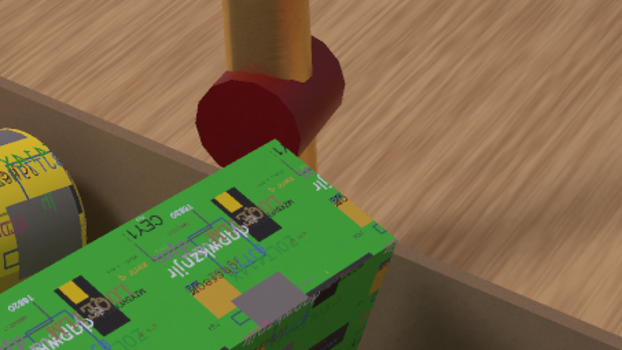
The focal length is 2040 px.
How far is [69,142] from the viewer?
3.093 ft

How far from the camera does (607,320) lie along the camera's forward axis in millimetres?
1072

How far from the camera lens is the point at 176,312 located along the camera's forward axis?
0.685 meters

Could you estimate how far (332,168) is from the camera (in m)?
1.224

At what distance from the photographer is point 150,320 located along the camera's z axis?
680 mm

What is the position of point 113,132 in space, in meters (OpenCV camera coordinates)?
(-0.088, -0.019, 0.919)

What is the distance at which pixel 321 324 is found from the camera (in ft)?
2.393

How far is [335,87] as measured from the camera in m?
1.021

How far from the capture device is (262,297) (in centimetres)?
69.9

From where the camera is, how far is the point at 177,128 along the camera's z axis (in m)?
1.275

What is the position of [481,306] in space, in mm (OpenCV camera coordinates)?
(67, 52, 799)
